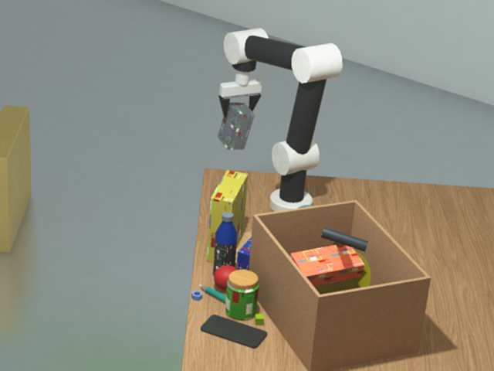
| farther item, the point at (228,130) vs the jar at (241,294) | point at (228,130) |
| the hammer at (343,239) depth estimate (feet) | 9 |
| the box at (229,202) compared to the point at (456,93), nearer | box at (229,202) |
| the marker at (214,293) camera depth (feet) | 10 |
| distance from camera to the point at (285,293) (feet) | 10 |
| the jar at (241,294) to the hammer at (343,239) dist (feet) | 1 |
